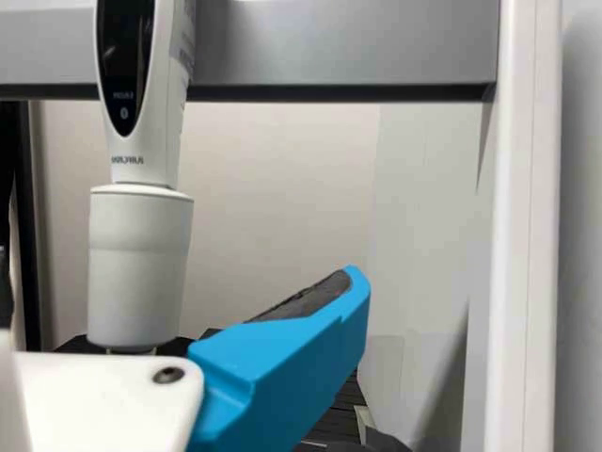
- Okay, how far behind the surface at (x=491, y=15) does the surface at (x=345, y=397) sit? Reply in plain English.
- My estimate is 404 mm.
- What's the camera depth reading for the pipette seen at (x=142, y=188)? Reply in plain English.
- I'd estimate 148 mm.
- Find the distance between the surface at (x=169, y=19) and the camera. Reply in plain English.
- Looks like 153 mm.
